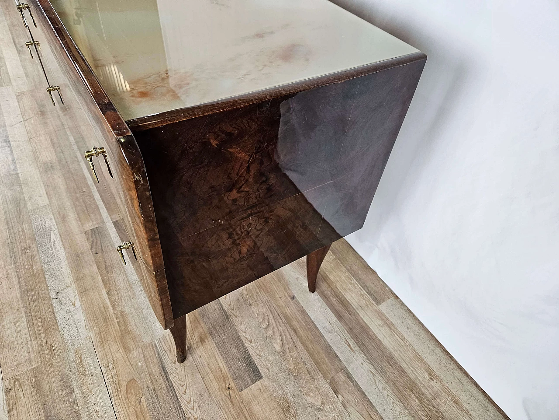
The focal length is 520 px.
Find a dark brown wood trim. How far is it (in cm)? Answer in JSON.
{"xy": [267, 92], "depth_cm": 75.3}
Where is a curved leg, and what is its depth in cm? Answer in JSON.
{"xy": [315, 266], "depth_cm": 128.6}
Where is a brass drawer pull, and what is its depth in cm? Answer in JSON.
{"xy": [97, 154], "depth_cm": 77.4}
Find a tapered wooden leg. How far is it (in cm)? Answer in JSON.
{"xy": [180, 337], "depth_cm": 111.1}
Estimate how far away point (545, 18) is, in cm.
82.7
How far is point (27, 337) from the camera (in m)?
1.214
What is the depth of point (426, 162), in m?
1.110
